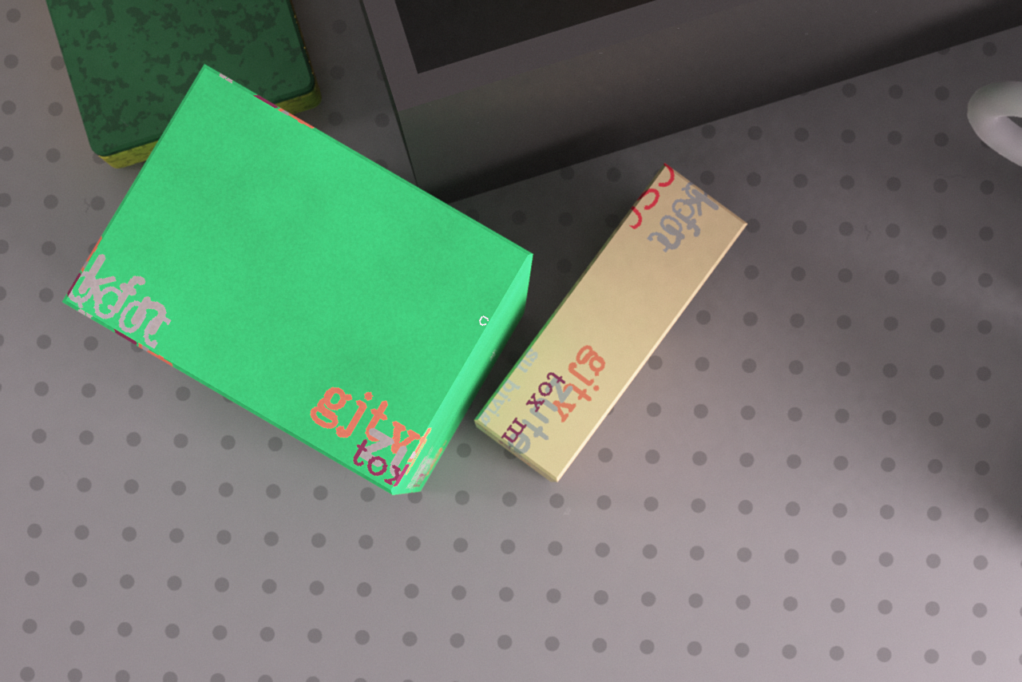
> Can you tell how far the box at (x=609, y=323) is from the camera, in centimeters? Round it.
56 cm
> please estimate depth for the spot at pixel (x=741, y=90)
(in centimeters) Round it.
59 cm
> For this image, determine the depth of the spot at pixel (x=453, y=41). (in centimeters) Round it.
63 cm
